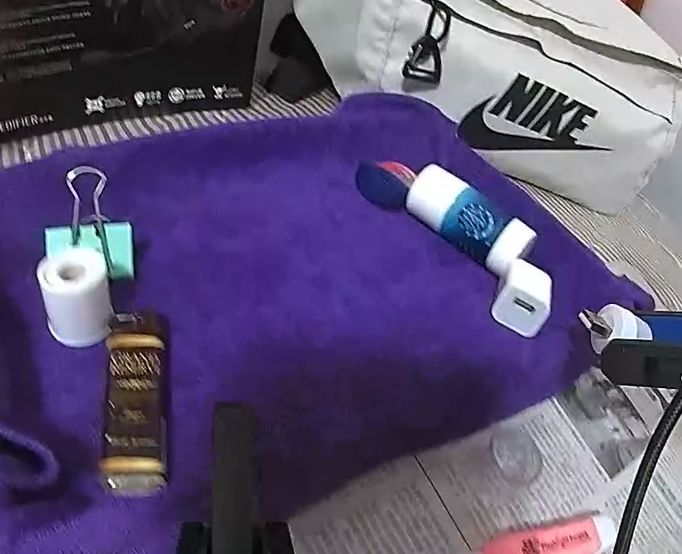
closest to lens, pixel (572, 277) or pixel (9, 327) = Pixel (9, 327).
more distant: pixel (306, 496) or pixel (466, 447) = Pixel (466, 447).
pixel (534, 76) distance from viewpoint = 37.6 cm.
